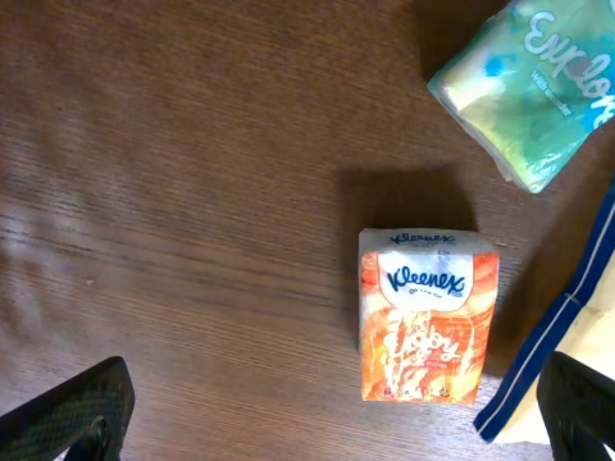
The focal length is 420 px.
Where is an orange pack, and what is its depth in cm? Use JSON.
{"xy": [429, 268], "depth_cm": 15.4}
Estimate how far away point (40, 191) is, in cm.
17.8
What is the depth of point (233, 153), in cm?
17.0
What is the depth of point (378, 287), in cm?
15.8
